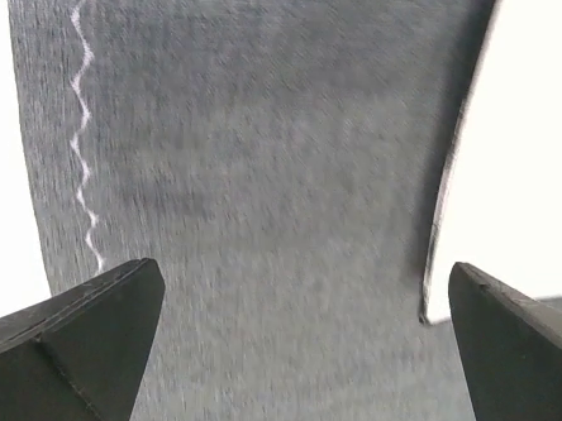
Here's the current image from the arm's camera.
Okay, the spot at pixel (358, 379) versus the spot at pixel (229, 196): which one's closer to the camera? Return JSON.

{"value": "spot at pixel (229, 196)"}

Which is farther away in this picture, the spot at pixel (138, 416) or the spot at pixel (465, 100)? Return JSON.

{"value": "spot at pixel (138, 416)"}

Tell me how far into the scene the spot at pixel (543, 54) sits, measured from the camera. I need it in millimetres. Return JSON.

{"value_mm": 184}

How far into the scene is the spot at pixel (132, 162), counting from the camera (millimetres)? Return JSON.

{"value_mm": 186}

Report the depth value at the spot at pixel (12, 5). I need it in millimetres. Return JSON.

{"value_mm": 153}

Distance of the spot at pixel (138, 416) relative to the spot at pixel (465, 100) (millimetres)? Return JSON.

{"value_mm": 225}

